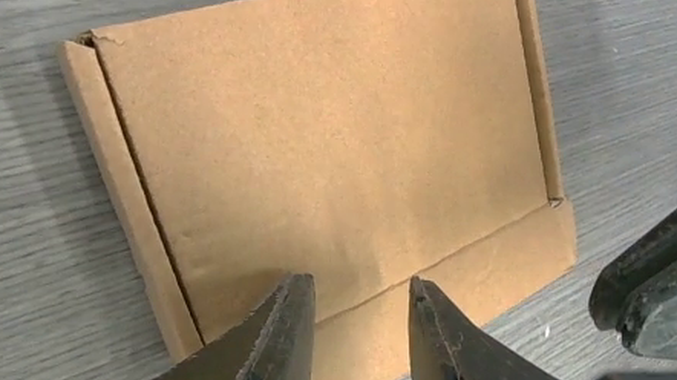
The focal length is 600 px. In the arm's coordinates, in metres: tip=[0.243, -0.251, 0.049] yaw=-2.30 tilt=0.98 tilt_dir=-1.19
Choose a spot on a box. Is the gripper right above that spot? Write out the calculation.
Box: pixel (351, 129)
Spot straight below the gripper: (336, 284)
Offset right in the picture: about 0.003 m
Offset up in the picture: about 0.040 m
Picture right, in the arm's axes = (cos(yaw), sin(yaw)) = (cos(-2.30), sin(-2.30)) = (-0.666, -0.746)
Picture up, in the arm's axes = (-sin(yaw), cos(yaw)) = (0.746, -0.666)
Move = offset right * picture right + offset up * picture up = 0.003 * (-0.666, -0.746) + 0.040 * (0.746, -0.666) = (0.028, -0.029) m
New position = tip + move = (0.243, -0.251) + (0.028, -0.029) = (0.271, -0.280) m
Distance to move = sqrt(0.028^2 + (-0.029)^2) = 0.040 m
Lined up (within 0.02 m)? 0.040 >= 0.02, so no
